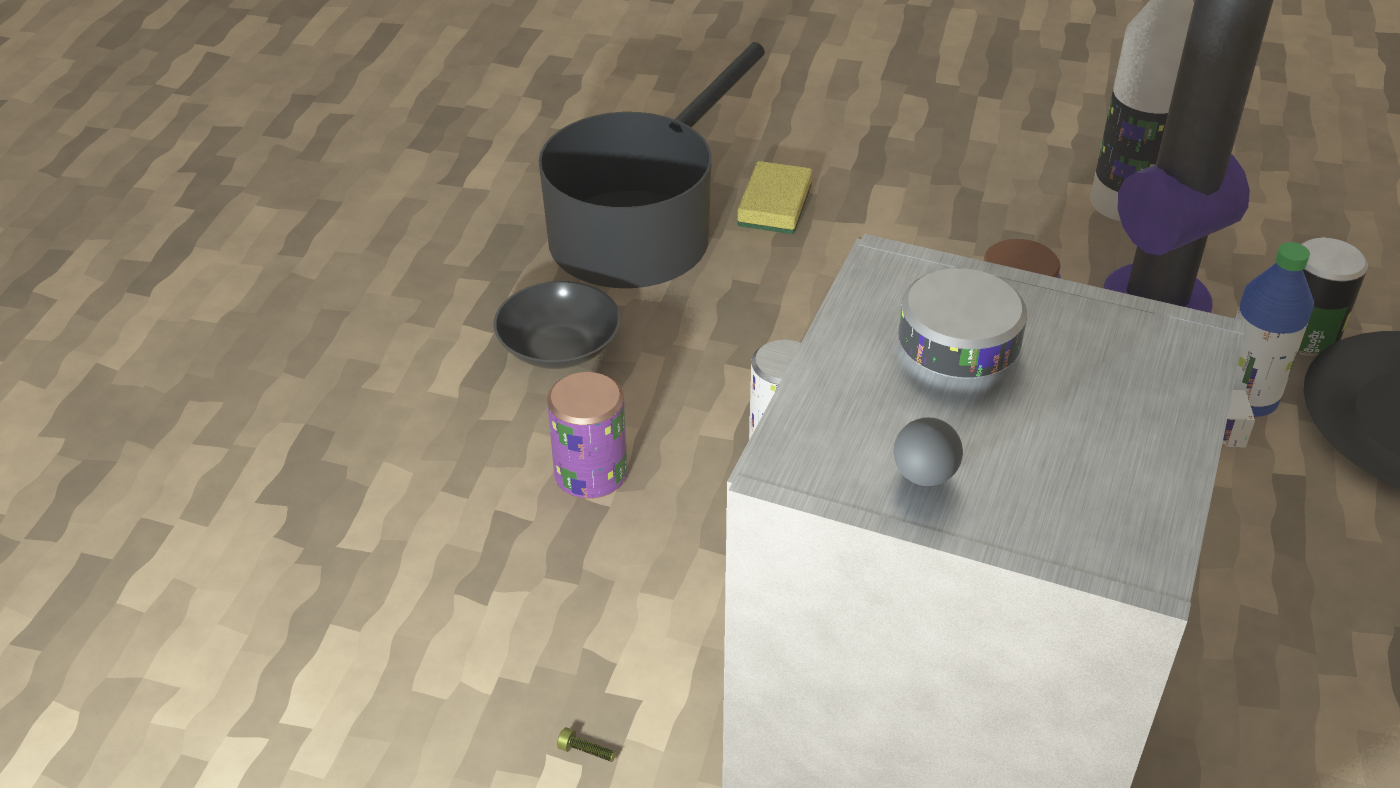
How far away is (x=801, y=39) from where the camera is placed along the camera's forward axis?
2164 mm

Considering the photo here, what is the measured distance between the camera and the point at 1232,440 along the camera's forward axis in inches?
60.66

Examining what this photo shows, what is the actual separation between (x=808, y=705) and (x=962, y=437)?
0.227m

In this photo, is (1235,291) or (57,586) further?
(1235,291)

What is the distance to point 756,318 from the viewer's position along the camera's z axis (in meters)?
1.702

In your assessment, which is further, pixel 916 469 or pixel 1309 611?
pixel 1309 611

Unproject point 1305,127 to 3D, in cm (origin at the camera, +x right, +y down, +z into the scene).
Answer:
(80.3, -35.4, 199.2)

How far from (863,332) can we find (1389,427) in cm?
79.3

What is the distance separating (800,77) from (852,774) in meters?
1.229

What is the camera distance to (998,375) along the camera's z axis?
1021 millimetres

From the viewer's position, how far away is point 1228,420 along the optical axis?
152.2cm

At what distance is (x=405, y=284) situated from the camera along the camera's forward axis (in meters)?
1.748

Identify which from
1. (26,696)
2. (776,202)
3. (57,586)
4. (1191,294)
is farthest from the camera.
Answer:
(776,202)

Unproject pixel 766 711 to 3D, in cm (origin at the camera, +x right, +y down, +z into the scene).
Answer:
(4.8, 22.8, 107.9)

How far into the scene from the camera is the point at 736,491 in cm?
94.0

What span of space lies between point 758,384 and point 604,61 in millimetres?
826

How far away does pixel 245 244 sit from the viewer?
71.08 inches
